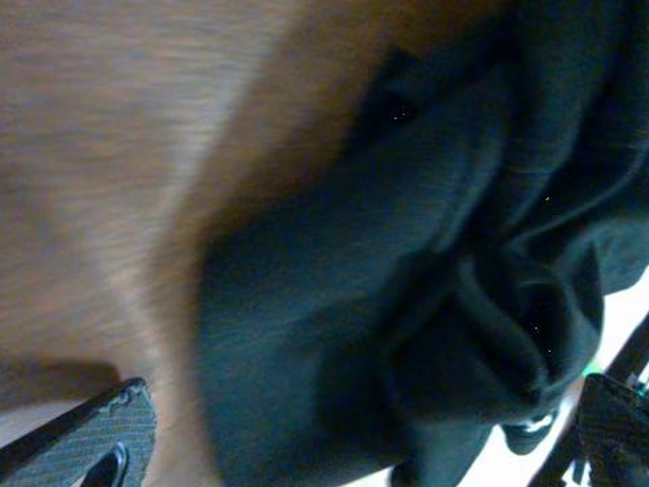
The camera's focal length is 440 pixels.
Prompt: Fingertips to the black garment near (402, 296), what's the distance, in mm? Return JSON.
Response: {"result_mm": 34}

